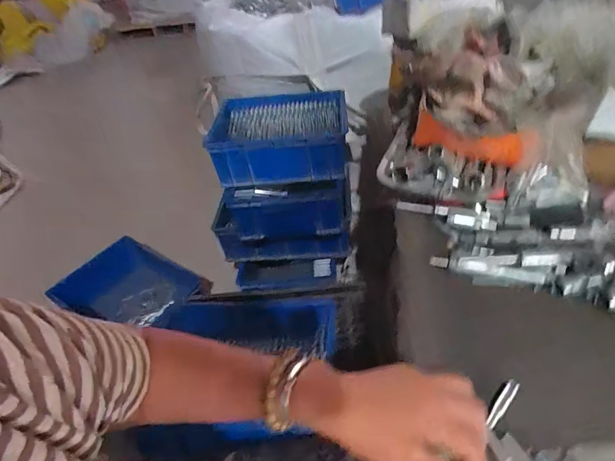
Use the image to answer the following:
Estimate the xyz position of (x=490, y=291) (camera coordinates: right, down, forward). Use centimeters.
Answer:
(23.4, 7.7, 46.4)

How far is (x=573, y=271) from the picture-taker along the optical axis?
1.470 feet

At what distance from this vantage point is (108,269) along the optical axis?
1329 mm

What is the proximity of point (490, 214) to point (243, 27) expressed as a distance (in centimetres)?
89.6

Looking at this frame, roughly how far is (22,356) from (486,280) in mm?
468

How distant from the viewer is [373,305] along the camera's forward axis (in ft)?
2.887

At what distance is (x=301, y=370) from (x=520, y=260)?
309 millimetres

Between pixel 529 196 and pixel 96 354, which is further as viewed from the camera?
pixel 529 196

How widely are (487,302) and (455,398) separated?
0.197 metres

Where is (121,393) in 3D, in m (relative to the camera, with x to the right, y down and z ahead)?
(-0.165, 0.144, 0.335)

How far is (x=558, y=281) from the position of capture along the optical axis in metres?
0.449

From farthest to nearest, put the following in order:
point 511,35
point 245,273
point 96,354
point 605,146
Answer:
1. point 245,273
2. point 511,35
3. point 605,146
4. point 96,354

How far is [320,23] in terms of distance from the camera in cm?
95.6

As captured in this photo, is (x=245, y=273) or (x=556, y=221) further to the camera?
(x=245, y=273)

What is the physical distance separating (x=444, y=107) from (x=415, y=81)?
0.101m

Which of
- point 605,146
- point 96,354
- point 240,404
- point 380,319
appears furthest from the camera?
point 380,319

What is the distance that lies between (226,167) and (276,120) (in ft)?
0.631

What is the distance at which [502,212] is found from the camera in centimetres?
54.2

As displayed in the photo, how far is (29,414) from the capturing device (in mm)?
241

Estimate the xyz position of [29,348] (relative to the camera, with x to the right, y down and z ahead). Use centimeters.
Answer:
(-18.5, 7.8, 25.3)

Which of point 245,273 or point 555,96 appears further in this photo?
point 245,273

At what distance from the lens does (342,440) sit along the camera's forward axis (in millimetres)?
308

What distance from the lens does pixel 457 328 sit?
0.464 metres
